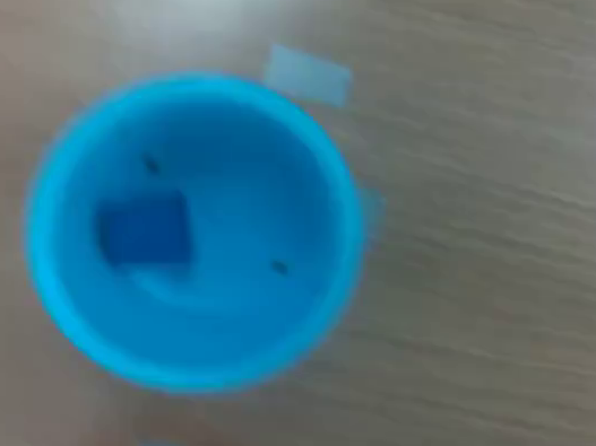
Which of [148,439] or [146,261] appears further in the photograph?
[148,439]

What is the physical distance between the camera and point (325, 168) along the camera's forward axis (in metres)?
0.206

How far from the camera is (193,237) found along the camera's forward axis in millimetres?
277

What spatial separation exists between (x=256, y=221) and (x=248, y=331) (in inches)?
1.92

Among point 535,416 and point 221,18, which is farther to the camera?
point 535,416

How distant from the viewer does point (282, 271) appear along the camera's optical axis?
277 mm

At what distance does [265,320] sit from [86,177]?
8.1cm

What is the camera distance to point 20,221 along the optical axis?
0.920ft

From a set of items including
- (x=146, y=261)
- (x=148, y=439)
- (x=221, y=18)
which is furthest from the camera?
(x=148, y=439)

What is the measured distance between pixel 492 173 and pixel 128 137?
0.476 feet

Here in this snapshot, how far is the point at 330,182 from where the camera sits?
8.15 inches

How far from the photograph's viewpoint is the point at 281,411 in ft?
0.963

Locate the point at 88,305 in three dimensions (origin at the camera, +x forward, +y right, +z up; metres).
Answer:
(0.221, -0.067, -0.026)

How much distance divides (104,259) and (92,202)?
0.024 m

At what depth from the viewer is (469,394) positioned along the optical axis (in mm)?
294

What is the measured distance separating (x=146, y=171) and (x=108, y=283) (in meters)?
0.050

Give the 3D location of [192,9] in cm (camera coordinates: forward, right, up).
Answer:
(27.2, -4.1, 8.3)

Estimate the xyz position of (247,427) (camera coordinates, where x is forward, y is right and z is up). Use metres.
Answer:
(0.294, -0.022, -0.087)

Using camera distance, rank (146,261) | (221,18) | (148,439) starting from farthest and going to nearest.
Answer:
(148,439)
(221,18)
(146,261)

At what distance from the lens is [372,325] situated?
289 millimetres

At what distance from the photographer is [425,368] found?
0.959ft

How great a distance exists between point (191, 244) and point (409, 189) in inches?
3.60
